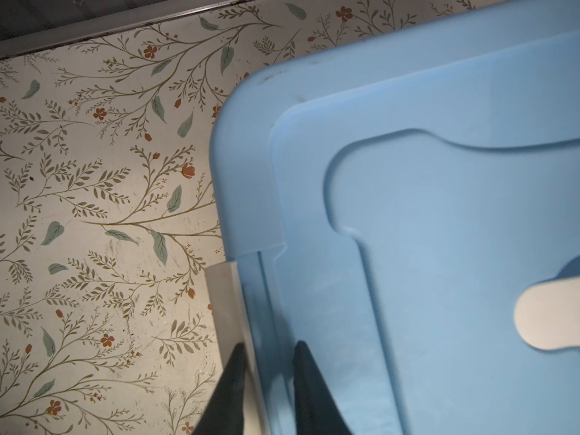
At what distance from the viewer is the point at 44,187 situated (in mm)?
266

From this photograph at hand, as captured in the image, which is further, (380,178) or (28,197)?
(28,197)

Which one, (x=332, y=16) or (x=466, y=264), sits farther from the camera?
(x=332, y=16)

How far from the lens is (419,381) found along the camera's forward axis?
0.326ft

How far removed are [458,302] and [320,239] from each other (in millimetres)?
58

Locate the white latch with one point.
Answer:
(222, 301)

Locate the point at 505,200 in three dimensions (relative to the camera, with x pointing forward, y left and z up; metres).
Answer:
(0.106, -0.086, 0.006)

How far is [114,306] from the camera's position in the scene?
0.862ft

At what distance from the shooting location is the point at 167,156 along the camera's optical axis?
0.908ft

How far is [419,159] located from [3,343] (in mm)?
440

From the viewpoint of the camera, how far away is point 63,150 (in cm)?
27.0

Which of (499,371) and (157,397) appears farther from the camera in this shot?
(157,397)

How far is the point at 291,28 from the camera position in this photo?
0.967 ft

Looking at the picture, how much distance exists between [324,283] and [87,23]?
1.416 ft

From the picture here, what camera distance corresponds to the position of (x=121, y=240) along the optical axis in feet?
0.878

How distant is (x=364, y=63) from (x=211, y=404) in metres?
0.126

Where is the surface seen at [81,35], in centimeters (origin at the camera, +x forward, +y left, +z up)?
(28.9, 26.6, 21.7)

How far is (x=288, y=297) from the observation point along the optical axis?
0.322 ft
